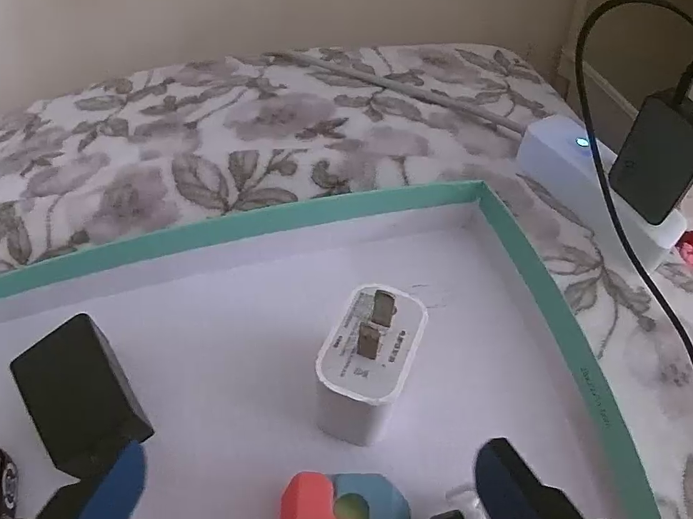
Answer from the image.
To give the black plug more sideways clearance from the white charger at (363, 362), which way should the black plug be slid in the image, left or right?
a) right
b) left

a

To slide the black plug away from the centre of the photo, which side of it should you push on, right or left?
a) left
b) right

a

